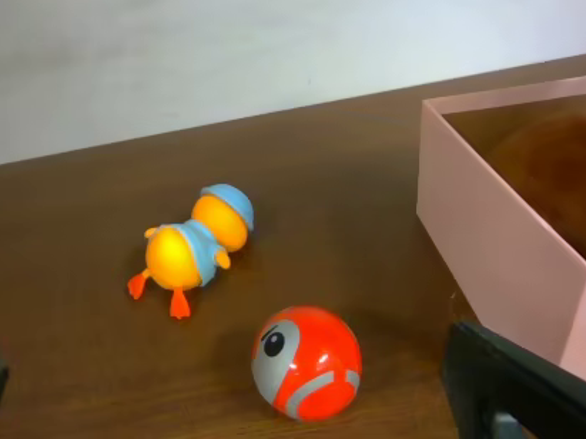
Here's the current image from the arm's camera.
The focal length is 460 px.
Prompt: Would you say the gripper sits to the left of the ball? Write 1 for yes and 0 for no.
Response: 1

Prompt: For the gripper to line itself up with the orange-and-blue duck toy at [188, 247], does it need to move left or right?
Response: Left

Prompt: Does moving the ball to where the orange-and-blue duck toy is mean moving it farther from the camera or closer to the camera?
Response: Farther

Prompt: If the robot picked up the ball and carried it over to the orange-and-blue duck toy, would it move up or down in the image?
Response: Up

